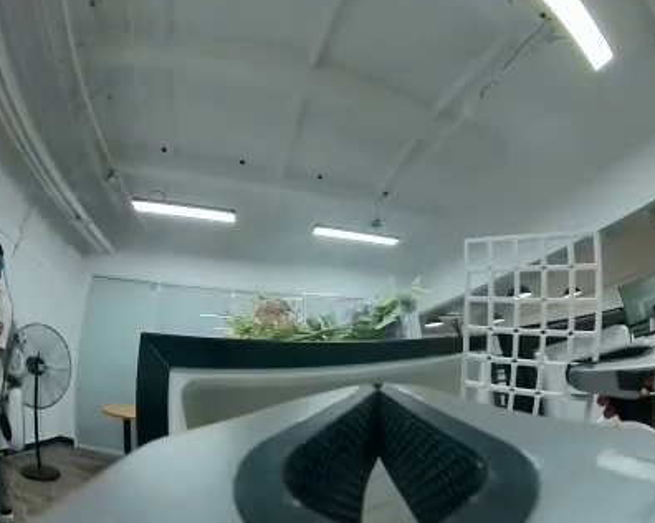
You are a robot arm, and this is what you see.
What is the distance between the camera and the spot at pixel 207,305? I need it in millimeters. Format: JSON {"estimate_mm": 3966}
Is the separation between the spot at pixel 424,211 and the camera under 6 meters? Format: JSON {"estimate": true}
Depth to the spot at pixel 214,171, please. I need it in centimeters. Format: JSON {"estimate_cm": 352.6}
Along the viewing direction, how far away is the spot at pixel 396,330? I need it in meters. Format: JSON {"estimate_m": 0.407}
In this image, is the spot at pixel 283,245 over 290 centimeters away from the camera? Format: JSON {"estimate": true}
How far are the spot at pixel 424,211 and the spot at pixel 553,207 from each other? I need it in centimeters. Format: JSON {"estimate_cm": 228.0}
